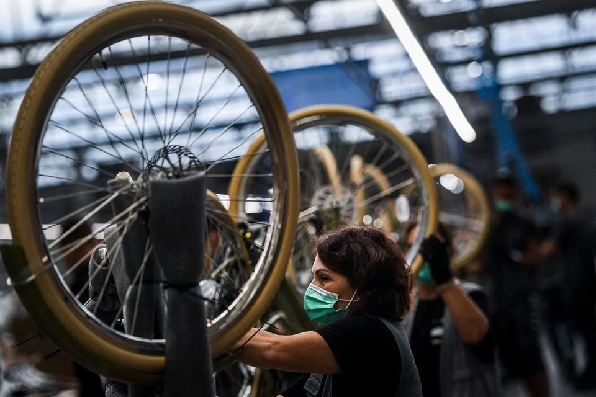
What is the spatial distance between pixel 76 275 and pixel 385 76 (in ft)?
50.3

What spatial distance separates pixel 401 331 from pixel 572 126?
26260 millimetres

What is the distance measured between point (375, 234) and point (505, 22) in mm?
10868

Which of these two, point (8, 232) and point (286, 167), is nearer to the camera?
point (8, 232)

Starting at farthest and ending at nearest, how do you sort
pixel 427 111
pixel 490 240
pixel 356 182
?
pixel 427 111 > pixel 490 240 > pixel 356 182

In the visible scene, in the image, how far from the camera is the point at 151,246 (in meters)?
1.77

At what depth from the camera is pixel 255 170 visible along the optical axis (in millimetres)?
3936

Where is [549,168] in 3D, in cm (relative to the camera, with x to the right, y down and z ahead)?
(738, -88, 2492)

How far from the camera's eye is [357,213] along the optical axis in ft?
13.6

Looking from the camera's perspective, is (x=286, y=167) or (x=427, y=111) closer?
(x=286, y=167)

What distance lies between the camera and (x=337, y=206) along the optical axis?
395 cm

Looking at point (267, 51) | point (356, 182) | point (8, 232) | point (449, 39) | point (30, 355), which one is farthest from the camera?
point (449, 39)

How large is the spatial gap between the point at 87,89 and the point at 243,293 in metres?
13.7

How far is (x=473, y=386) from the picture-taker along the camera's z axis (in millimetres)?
3434

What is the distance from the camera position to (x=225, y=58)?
1.94m

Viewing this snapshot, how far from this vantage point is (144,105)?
2.19 meters

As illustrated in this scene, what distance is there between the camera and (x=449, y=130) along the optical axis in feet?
49.2

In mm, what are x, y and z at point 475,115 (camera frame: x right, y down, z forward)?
(4282, -2017, 20531)

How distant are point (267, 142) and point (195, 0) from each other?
9766 millimetres

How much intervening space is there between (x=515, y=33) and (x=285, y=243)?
1655cm

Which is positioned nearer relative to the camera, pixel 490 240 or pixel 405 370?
pixel 405 370

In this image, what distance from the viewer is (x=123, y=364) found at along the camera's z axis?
1.66m

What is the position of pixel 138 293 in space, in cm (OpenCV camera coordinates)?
(-34, 20, 180)
